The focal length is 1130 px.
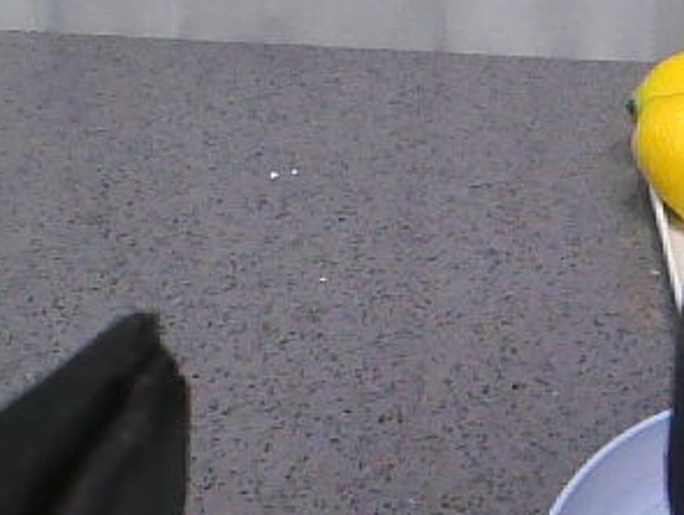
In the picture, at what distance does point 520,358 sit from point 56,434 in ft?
1.32

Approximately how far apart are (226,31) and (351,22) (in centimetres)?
8.6

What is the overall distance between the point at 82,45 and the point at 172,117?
0.448 feet

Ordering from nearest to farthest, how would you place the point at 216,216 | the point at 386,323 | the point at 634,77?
the point at 386,323 < the point at 216,216 < the point at 634,77

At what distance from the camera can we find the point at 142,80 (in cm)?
72.5

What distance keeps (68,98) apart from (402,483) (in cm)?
38.2

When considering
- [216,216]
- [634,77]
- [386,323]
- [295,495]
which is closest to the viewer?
[295,495]

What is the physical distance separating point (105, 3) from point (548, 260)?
1.270ft

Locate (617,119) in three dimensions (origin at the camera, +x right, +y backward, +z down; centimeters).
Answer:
(16.7, -67.4, -8.3)

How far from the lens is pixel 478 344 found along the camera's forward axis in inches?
19.22

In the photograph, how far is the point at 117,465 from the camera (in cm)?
9.7

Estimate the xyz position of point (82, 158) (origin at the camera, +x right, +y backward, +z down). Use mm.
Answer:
(-141, -639, -55)

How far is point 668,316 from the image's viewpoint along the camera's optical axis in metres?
0.50

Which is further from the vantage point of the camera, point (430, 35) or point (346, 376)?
point (430, 35)

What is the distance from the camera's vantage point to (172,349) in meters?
0.49

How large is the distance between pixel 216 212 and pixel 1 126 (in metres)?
0.17

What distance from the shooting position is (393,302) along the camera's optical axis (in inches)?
20.32

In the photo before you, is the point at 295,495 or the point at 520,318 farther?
the point at 520,318

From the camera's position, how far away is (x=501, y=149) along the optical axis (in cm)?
64.1

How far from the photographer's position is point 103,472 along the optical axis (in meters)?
0.09

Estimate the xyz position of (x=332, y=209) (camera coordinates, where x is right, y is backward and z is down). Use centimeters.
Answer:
(-0.5, -58.6, -2.4)

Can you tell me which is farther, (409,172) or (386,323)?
(409,172)

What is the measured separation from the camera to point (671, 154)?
54.0cm
